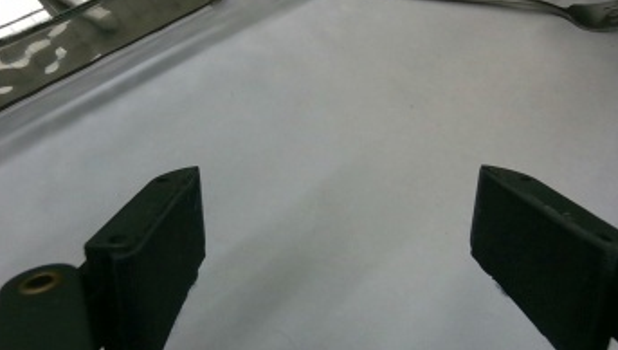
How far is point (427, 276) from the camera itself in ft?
0.522

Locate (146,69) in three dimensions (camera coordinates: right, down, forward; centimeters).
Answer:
(-7.8, -5.1, 18.5)

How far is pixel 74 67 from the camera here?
0.174 meters

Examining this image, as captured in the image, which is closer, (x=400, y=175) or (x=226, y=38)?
(x=400, y=175)

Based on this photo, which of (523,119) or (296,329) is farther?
(523,119)

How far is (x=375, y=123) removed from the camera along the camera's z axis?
0.621 ft

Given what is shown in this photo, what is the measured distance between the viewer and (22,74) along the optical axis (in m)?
0.158

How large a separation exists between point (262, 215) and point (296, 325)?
4.4 centimetres

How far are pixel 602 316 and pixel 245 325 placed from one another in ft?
0.355

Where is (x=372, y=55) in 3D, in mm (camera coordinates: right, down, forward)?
(34, -65, 209)

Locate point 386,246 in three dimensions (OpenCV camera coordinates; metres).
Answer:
(0.032, 0.029, 0.163)

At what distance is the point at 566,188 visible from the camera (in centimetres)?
18.8

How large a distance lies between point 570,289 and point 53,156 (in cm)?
17.9

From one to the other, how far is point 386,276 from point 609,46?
215mm

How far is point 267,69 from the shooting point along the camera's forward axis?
7.68 inches

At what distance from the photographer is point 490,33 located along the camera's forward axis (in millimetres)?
230

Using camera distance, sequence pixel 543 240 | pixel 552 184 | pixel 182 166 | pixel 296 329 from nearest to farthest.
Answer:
1. pixel 543 240
2. pixel 296 329
3. pixel 182 166
4. pixel 552 184

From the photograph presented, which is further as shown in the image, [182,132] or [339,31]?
[339,31]

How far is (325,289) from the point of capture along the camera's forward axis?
15.1 cm

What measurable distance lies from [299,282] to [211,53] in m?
0.120

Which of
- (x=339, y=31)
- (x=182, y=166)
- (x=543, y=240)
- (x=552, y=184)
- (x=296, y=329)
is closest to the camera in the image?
(x=543, y=240)

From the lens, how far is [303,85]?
19.4 cm

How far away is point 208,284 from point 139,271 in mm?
87
